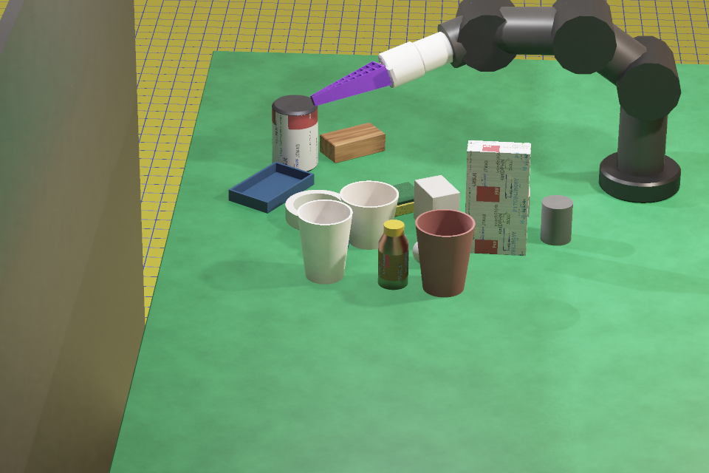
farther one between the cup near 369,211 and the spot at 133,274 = The spot at 133,274.
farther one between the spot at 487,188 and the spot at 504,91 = The spot at 504,91.
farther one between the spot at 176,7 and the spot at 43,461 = The spot at 176,7.
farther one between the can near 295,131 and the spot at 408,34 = The spot at 408,34.
